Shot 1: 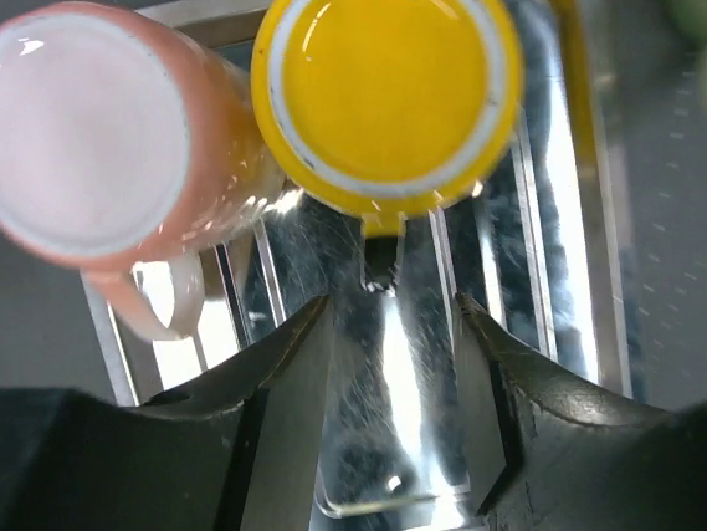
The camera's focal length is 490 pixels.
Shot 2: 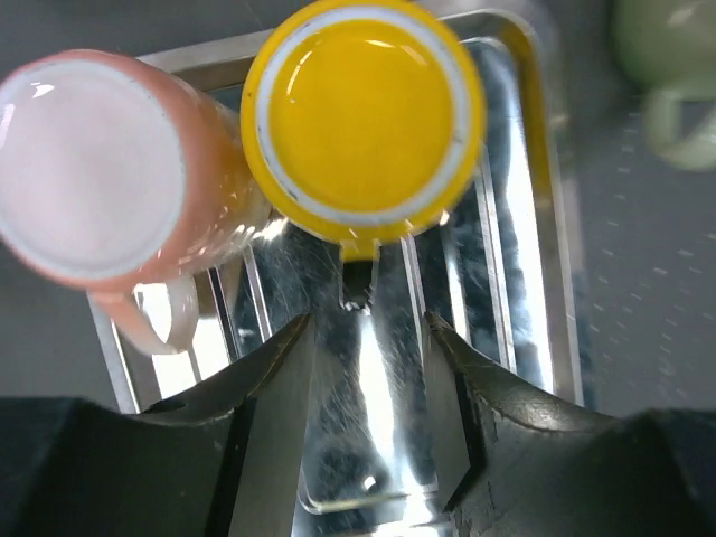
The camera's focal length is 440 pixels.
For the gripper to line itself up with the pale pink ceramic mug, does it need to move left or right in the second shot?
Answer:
Left
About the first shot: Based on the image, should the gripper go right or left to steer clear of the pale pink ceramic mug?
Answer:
Right
